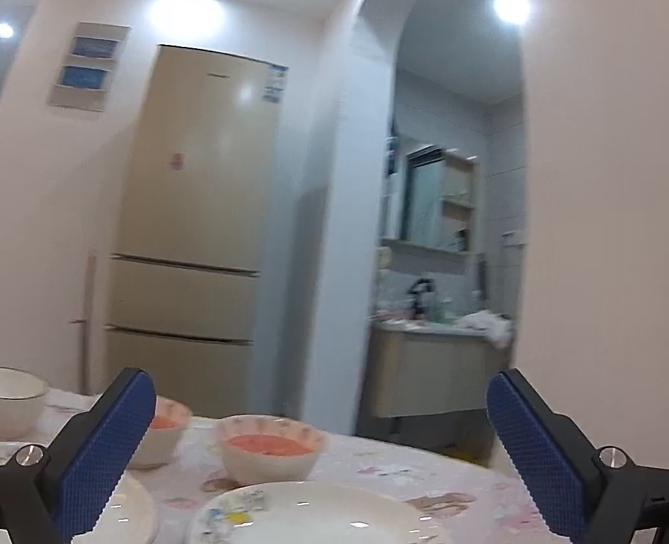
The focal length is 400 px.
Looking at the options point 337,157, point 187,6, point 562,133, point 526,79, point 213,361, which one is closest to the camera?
point 562,133

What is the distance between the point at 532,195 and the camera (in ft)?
2.112

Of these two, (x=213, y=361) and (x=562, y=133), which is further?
(x=213, y=361)

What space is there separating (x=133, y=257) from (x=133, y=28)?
1.336m

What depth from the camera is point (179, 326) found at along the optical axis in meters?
1.288

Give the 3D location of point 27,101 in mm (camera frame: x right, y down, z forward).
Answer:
(-1531, -837, 1426)

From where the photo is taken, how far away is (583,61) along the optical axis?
1.730 feet

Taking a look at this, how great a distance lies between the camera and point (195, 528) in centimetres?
23.6

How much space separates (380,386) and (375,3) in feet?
5.642

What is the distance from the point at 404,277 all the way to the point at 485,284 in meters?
0.567

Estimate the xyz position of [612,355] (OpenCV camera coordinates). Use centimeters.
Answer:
(39.3, 12.2, 46.0)

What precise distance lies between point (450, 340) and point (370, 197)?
2.441 ft

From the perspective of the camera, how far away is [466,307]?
2.301 metres

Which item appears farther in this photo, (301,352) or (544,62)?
(301,352)

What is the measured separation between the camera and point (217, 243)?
1.337m

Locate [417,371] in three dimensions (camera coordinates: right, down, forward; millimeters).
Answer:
(368, 438, 1709)

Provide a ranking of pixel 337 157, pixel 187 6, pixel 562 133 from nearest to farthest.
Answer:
pixel 562 133
pixel 337 157
pixel 187 6

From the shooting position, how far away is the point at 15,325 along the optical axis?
141.5cm

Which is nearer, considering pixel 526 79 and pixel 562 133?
pixel 562 133

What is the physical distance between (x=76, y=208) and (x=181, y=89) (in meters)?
0.781

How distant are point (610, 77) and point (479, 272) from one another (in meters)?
1.979

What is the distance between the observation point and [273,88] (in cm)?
140.5

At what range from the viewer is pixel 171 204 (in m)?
1.276
